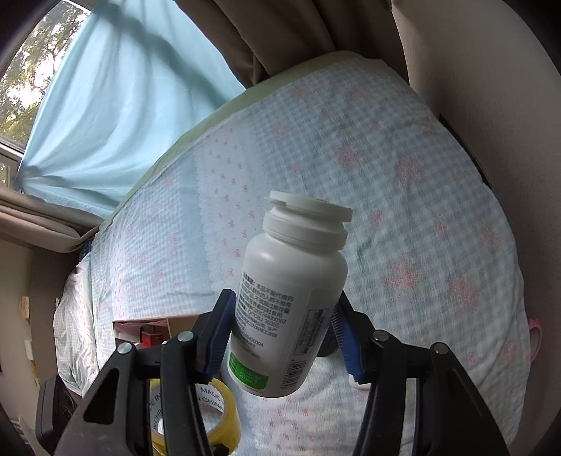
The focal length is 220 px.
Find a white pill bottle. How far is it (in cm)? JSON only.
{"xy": [295, 268], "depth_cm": 7.6}
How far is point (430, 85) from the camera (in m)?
0.366
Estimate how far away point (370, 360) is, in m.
0.065
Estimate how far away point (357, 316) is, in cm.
8.6
